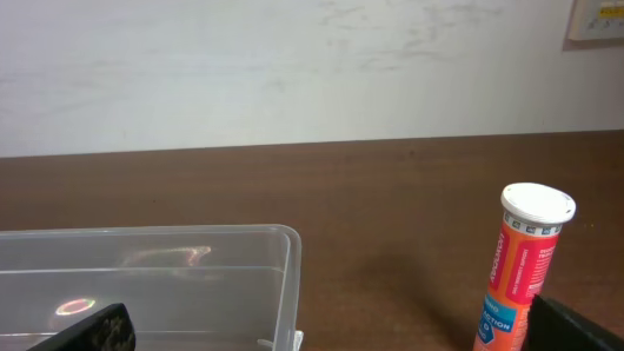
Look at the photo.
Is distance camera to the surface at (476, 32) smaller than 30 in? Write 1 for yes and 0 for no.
1

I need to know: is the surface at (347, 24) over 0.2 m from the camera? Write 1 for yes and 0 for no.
1

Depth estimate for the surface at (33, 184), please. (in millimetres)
565

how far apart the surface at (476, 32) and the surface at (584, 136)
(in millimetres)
243

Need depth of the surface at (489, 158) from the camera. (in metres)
0.542

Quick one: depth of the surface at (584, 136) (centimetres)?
58.5

